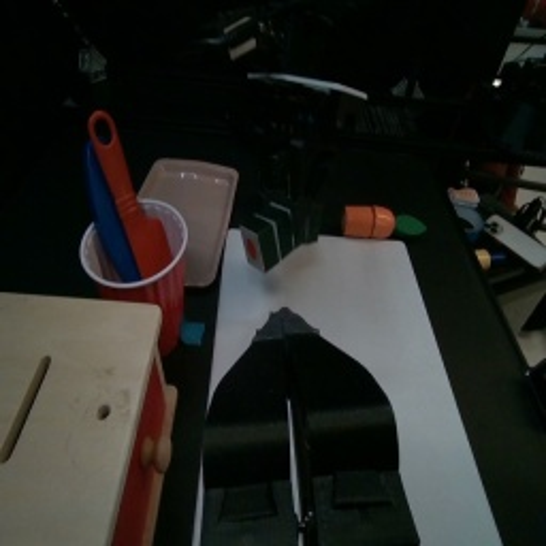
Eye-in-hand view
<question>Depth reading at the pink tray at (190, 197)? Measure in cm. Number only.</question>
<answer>51.4</answer>
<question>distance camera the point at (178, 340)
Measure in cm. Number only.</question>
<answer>35.5</answer>
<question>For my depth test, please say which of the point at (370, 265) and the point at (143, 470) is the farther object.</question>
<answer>point at (370, 265)</answer>
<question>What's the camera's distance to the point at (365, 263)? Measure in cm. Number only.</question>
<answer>44.8</answer>
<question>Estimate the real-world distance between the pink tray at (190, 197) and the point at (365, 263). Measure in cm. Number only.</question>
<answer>27.5</answer>
